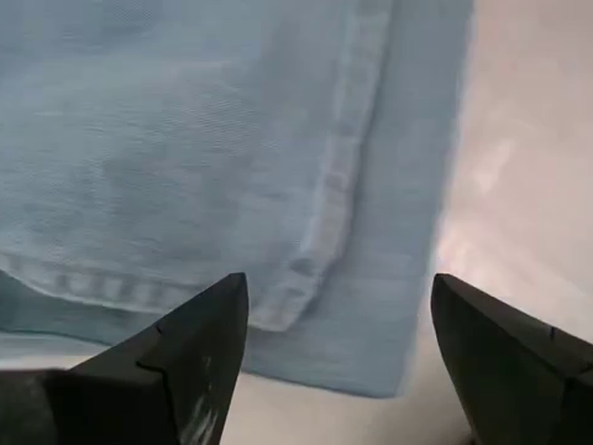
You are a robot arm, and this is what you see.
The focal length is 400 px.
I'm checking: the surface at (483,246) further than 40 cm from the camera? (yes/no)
No.
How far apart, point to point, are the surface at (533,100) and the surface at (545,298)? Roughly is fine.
About 12 cm apart.
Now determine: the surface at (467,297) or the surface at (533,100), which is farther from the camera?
Probably the surface at (533,100).
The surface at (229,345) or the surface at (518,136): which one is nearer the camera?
The surface at (229,345) is closer to the camera.
